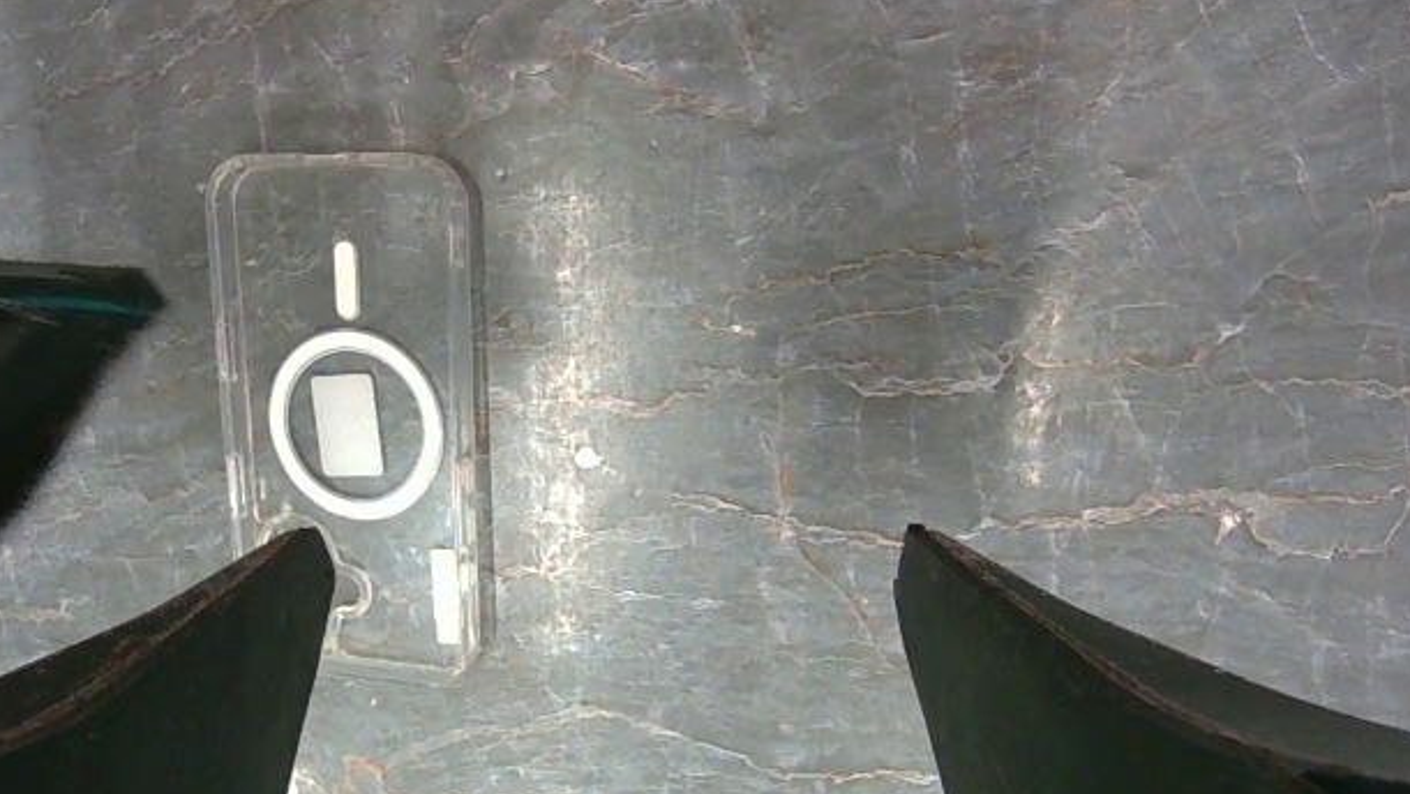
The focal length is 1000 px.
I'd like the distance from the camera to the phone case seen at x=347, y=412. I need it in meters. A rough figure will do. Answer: 0.29
